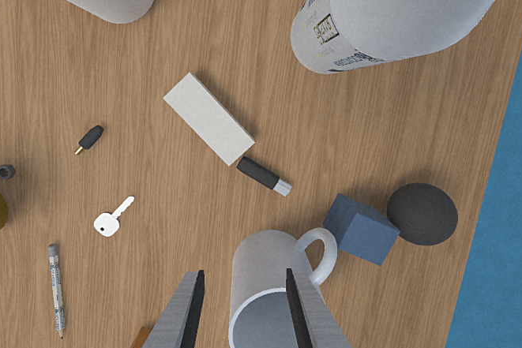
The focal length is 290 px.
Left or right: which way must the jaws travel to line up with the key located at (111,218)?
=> left
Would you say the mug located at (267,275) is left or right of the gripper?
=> right
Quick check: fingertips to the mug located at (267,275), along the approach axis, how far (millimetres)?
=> 116 millimetres
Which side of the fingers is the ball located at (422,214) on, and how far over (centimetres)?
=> right by 15.0 centimetres
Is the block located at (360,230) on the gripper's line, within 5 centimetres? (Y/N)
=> N
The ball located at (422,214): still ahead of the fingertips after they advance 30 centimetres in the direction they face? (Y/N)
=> N
